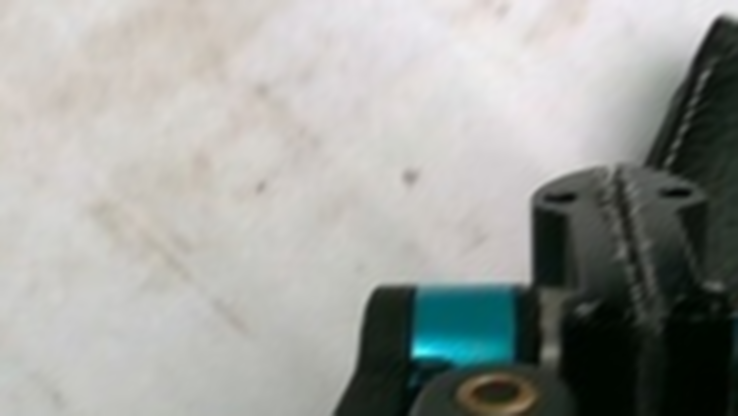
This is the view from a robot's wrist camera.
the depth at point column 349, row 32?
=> about 6.0 in
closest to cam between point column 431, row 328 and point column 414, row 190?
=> point column 431, row 328
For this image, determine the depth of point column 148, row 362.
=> about 5.0 in
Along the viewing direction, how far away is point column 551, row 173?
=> about 5.6 in
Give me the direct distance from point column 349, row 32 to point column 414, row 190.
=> about 1.2 in
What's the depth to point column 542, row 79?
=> about 5.9 in
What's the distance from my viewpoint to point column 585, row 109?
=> about 5.8 in
